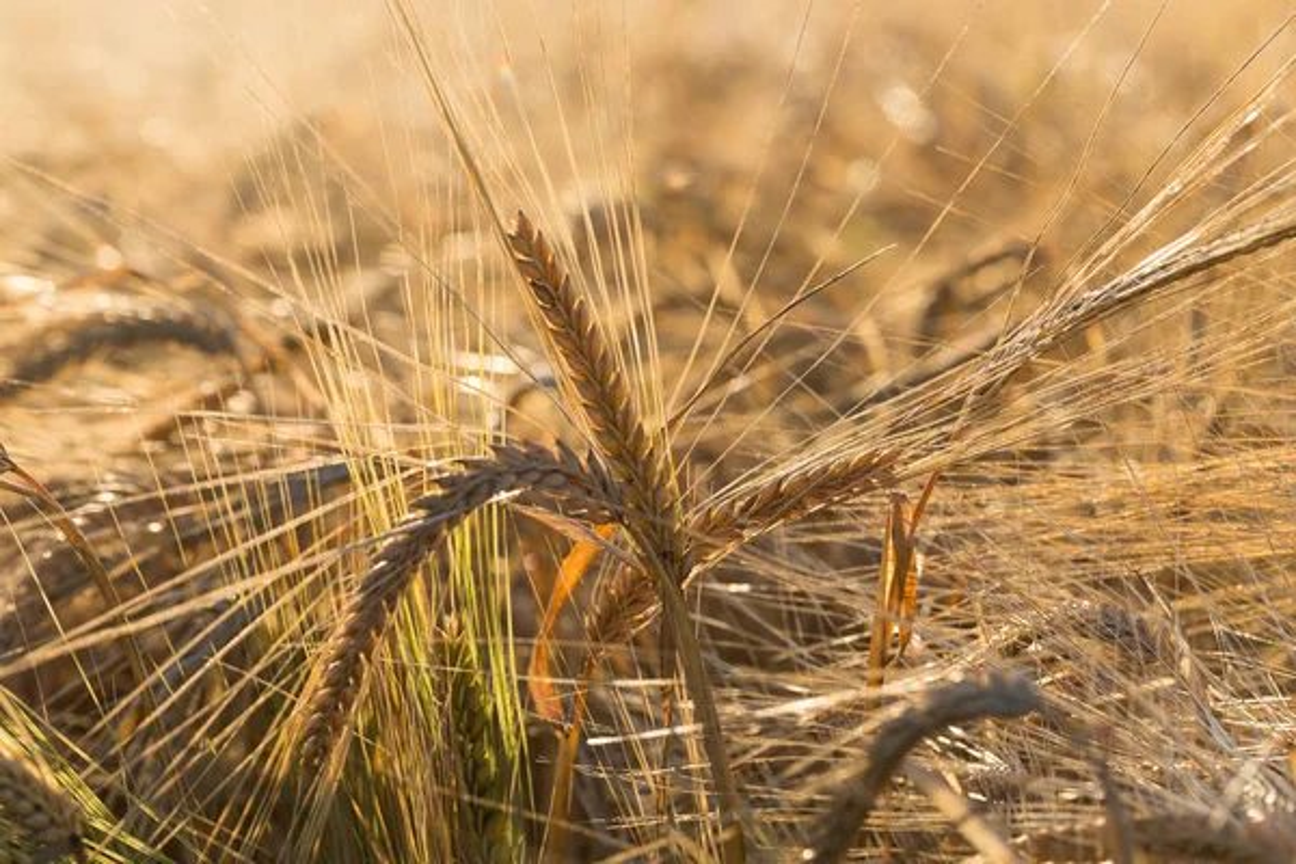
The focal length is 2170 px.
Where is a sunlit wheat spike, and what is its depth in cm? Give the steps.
Pixel: (638, 484)
Opposite edges: (528, 219), (741, 854)
Size in the image = sqrt((741 - 528)^2 + (854 - 219)^2) = 670 px
Actual size: about 12.5 cm
Distance from the camera = focal length * actual size / size in the image = 2170 * 12.5 / 670 = 40.5 cm
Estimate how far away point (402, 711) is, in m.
0.47
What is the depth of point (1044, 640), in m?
0.44
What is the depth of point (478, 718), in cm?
49.0
